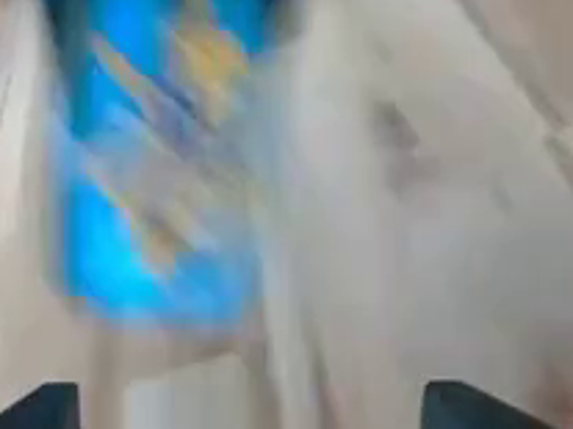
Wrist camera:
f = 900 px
depth of the surface at (189, 153) (metres) = 0.155
far object the surface at (225, 380) vs the surface at (42, 84) = surface at (42, 84)
the surface at (214, 148) distance to camera (metres) = 0.155
the surface at (62, 361) depth (metres) = 0.266
the surface at (51, 23) z distance from camera (metres) = 0.163
